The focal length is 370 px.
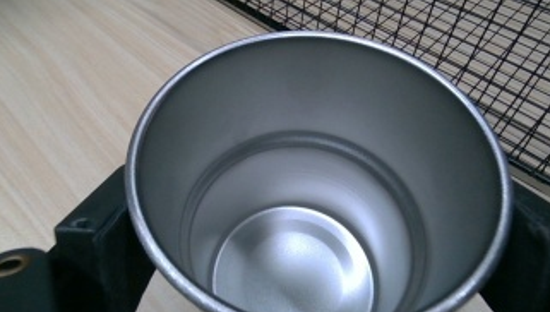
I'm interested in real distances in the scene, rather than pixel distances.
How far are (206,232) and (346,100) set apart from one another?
0.06 meters

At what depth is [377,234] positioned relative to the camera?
4.65 inches

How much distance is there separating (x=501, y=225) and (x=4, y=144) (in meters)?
0.24

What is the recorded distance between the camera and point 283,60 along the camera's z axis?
3.59 inches

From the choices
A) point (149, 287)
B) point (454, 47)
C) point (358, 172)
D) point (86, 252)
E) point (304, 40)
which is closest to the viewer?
point (86, 252)

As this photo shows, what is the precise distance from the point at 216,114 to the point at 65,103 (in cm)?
17.4

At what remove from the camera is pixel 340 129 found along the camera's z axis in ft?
0.35

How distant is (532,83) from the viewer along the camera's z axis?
0.24m

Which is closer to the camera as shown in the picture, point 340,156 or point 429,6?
point 340,156

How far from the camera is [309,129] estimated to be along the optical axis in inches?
4.38

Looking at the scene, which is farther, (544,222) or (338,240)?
(338,240)

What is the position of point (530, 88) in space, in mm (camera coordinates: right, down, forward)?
(157, -42, 231)

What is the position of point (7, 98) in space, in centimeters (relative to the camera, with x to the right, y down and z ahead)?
(-16.6, -3.6, 22.5)

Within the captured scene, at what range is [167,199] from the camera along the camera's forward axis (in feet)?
0.27

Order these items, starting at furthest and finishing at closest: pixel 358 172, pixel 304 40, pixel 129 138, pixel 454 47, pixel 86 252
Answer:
pixel 454 47
pixel 129 138
pixel 358 172
pixel 304 40
pixel 86 252

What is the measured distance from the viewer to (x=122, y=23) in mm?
274

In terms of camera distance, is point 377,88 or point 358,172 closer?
point 377,88

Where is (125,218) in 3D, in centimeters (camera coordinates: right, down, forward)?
(-2.8, 1.2, 6.9)

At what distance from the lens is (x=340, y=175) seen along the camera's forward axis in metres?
0.12

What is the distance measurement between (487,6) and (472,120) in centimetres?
27.5

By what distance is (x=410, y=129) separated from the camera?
0.09 meters

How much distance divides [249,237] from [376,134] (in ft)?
0.20

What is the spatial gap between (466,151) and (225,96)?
0.06m
